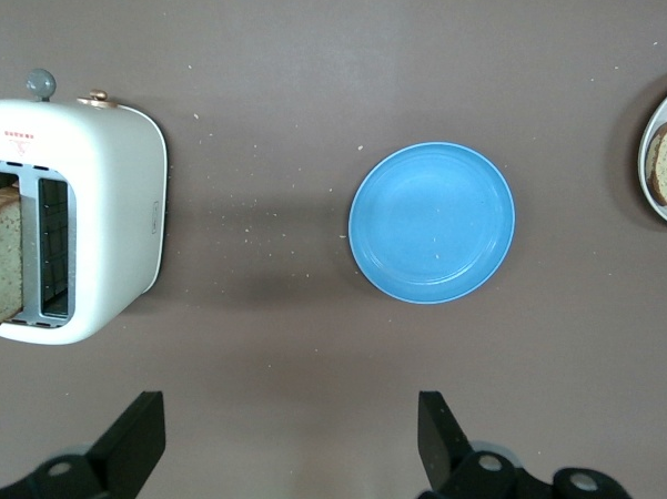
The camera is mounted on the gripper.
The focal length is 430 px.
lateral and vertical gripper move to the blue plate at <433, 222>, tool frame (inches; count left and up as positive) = -6, 2
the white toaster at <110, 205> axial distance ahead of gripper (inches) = 9
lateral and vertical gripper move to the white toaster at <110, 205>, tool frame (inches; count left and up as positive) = 7, 3
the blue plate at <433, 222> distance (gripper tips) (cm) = 40
